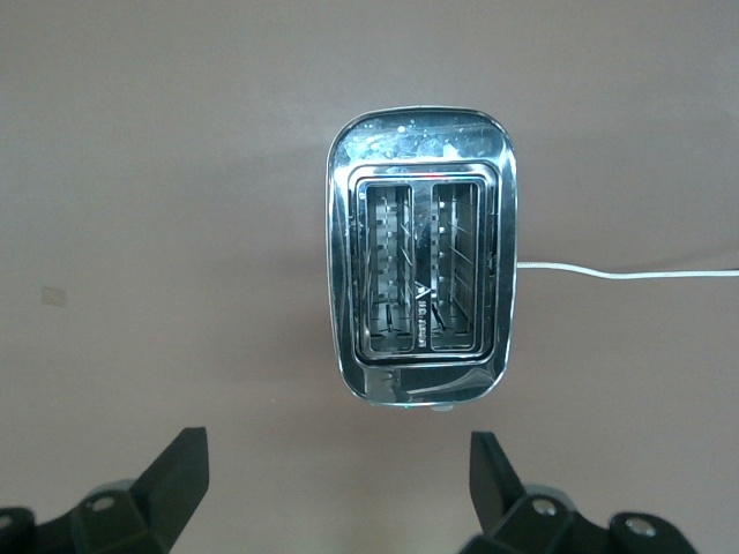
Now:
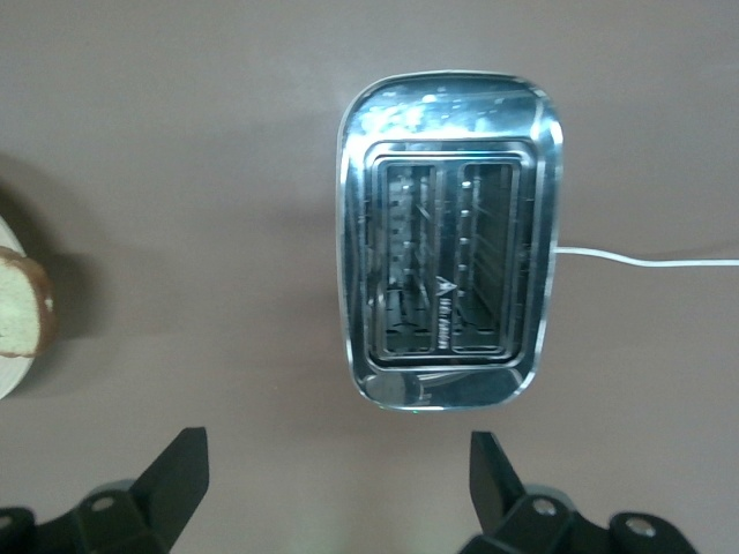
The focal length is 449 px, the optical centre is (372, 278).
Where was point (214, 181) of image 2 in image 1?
[217, 208]
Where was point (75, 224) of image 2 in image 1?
[89, 249]
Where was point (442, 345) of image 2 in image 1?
[421, 344]
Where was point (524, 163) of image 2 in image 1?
[486, 182]
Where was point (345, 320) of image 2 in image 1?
[335, 322]
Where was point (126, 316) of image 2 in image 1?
[133, 334]
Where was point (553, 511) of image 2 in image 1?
on the gripper
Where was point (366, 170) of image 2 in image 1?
[350, 190]
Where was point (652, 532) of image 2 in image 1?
on the gripper
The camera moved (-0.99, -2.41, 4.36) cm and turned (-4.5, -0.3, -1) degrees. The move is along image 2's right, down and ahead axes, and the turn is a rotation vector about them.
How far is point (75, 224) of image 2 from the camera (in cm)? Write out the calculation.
In image 1: (89, 249)
Lens distortion: small
With the camera's turn undone = (89, 249) rotated by (4.5, 0.3, 1) degrees = (91, 209)
Disparity in x = 91 − 75 = 16 px
Pixels from centre = 91 − 372 = -281 px
Depth = (focal length × move right − pixels from centre × move ahead) / disparity = (449 × (-0.99) − (-281) × 4.36) / 16 = (-444.51 − (-1225.16)) / 16 = 780.65 / 16 = 48.8 cm
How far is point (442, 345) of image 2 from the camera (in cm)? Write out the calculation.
In image 1: (421, 344)
Lens distortion: small
With the camera's turn undone = (421, 344) rotated by (4.5, 0.3, 1) degrees = (422, 309)
Disparity in y = 309 − 345 = -36 px
Pixels from centre = 309 − 278 = 31 px
Depth = (focal length × move down − pixels from centre × move ahead) / disparity = (449 × (-2.41) − 31 × 4.36) / (-36) = (-1082.09 − 135.16) / (-36) = -1217.25 / (-36) = 33.8 cm
